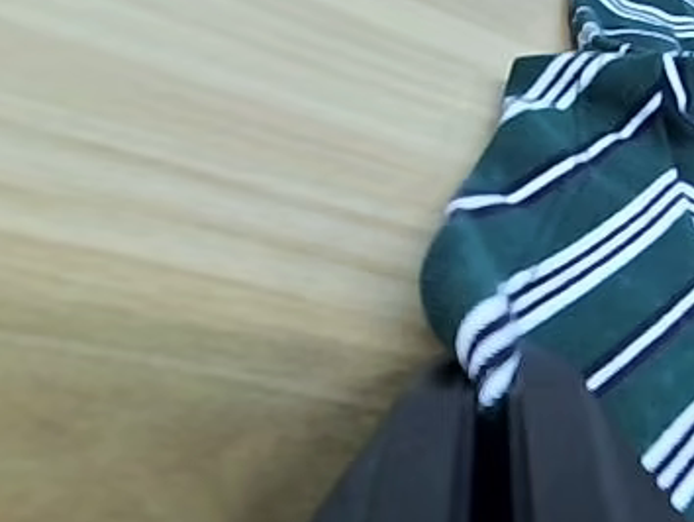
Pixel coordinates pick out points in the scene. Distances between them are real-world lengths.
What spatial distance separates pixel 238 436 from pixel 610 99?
0.430ft

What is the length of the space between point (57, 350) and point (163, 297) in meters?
0.02

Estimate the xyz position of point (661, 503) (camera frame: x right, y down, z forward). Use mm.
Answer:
(34, 26, 58)

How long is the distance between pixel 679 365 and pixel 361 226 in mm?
73

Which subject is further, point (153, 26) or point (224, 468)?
point (153, 26)

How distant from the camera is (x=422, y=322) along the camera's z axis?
11.9cm

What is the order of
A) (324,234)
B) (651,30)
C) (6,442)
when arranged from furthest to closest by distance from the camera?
(651,30), (324,234), (6,442)

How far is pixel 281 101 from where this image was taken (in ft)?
0.48

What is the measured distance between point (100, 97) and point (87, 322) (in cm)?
5.2

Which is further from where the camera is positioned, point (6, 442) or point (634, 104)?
point (634, 104)

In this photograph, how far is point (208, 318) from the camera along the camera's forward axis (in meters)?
0.11

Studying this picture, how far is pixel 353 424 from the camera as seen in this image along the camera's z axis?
0.10 metres

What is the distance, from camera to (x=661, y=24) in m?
0.21

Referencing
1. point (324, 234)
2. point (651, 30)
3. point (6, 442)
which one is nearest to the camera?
point (6, 442)

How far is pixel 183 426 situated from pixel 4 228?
0.04 meters

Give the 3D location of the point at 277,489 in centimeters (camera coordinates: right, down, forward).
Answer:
(-1.1, 3.7, 9.6)

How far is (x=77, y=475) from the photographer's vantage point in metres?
0.09

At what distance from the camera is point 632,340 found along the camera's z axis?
0.11 meters

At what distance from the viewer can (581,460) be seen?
62mm

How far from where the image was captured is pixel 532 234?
12.3cm

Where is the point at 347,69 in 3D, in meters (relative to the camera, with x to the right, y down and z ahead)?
(0.001, -0.048, 0.162)

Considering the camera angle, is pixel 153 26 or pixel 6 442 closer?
pixel 6 442

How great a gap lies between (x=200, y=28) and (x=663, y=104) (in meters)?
0.12
